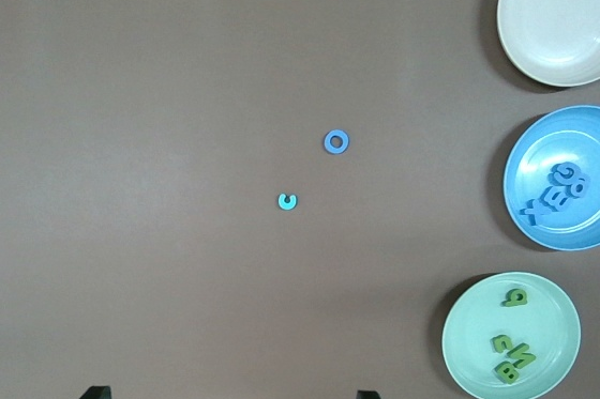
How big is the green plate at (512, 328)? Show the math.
Actual size ≈ 19.8 cm
Opposite edges: (462, 387), (560, 289)
Apparent size = sqrt((560 - 462)^2 + (387 - 289)^2) = 139 px
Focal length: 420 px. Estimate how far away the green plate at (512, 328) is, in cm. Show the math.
Depth = focal length * actual size / apparent size = 420 * 19.8 / 139 = 59.8 cm
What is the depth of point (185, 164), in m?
0.60
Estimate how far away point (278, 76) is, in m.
0.58
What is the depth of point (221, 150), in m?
0.60
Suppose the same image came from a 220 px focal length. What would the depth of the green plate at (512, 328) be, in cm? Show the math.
Depth = focal length * actual size / apparent size = 220 * 19.8 / 139 = 31.3 cm
